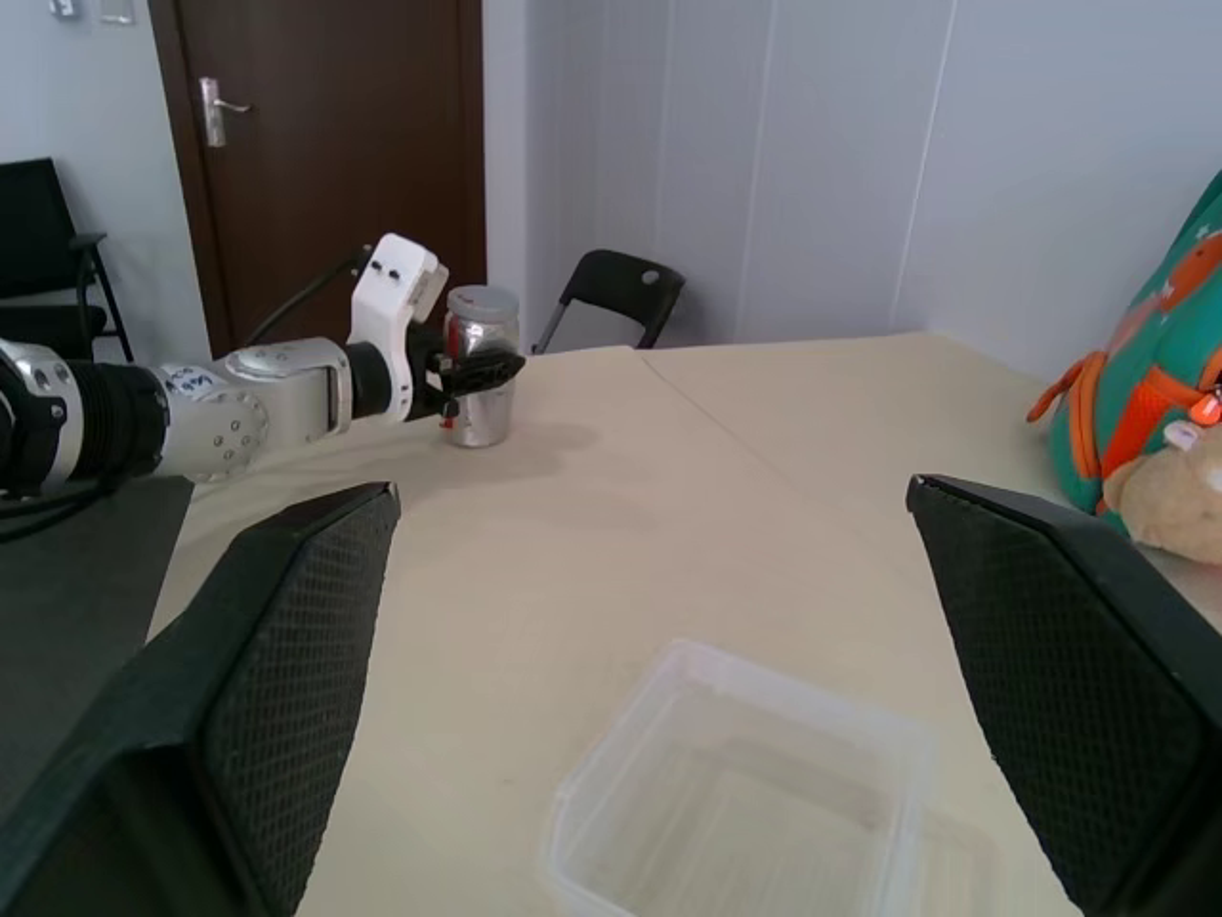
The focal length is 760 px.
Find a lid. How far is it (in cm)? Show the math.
Pixel: (478, 304)
Opposite edges: (447, 303), (516, 303)
Apparent size = 516 - 447 = 69 px
Real size: about 4.9 cm
Distance from the camera = focal length * real size / apparent size = 760 * 4.9 / 69 = 54.0 cm
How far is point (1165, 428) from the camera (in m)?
0.451
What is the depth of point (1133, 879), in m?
0.061
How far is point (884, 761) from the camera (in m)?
0.300
